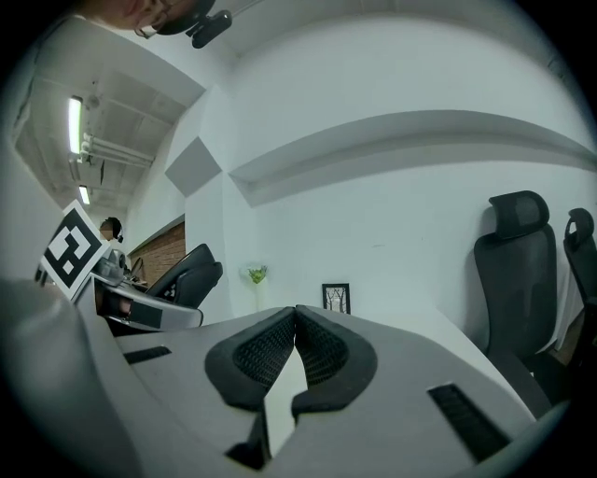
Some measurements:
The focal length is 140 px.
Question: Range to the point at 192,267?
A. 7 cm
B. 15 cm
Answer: B.

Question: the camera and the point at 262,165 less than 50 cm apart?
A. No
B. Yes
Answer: A.

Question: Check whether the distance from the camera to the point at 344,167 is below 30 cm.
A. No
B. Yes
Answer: A.

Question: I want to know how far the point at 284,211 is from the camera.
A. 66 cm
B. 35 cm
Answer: A.

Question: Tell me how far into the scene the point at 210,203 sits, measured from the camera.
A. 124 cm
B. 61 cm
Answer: B.

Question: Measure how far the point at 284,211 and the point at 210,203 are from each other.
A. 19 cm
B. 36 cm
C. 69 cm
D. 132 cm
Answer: B.

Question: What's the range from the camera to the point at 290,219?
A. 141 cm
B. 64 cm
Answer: B.

